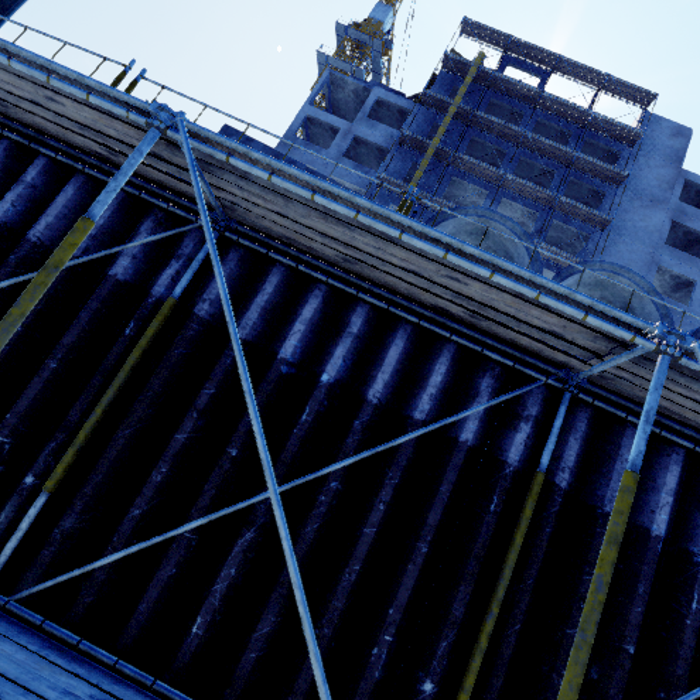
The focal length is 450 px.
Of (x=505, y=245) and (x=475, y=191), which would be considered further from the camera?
(x=475, y=191)

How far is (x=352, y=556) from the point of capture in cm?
417

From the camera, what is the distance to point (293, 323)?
188 inches

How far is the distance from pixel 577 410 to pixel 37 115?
6.24 m

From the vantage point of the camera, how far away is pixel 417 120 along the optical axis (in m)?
33.8

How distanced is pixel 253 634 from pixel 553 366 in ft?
12.1

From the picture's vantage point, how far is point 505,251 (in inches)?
235

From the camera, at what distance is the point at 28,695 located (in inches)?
129

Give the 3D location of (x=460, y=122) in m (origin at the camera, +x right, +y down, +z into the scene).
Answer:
(8.50, -17.55, 33.69)

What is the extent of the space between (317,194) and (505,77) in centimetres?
3730

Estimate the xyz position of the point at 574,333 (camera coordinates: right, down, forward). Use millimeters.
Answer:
(1881, -149, 3640)

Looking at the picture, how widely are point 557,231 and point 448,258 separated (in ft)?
114

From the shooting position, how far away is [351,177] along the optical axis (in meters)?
32.6

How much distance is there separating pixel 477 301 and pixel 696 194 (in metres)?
41.3

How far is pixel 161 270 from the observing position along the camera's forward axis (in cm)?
501

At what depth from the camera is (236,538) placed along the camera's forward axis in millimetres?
4257

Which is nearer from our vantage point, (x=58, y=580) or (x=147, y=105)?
(x=147, y=105)

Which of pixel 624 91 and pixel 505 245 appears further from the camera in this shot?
pixel 624 91

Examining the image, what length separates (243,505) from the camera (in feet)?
13.9

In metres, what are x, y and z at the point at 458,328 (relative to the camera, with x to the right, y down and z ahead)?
(1.12, -0.23, 4.56)

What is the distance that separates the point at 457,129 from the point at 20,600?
120ft

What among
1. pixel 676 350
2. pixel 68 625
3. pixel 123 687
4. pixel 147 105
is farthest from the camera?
pixel 68 625

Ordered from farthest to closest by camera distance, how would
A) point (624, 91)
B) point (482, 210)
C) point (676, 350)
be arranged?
point (624, 91) > point (482, 210) > point (676, 350)
